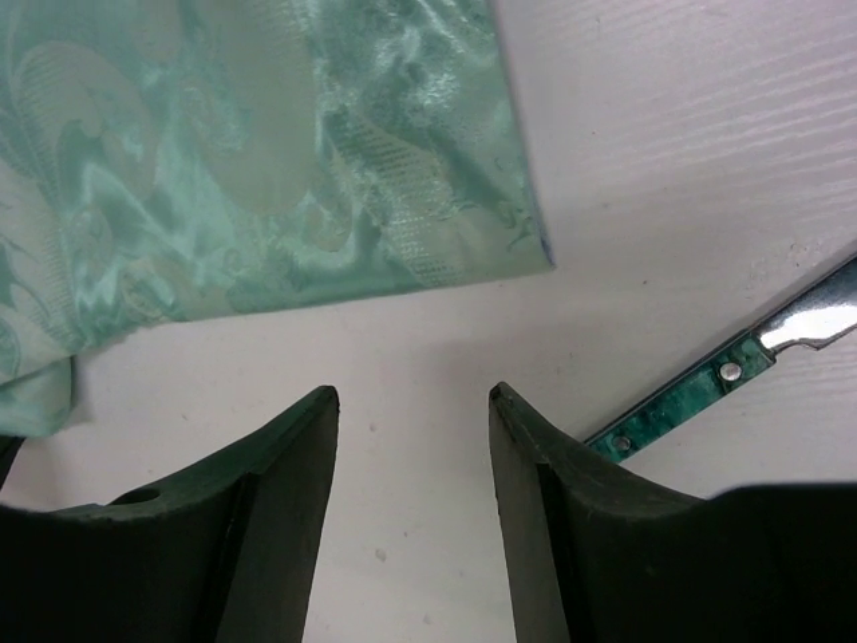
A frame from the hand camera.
Compared with the jaws, the knife located at [820, 315] is off to the right.
The knife located at [820, 315] lies ahead of the gripper tips, along the gripper axis, by 18 millimetres.
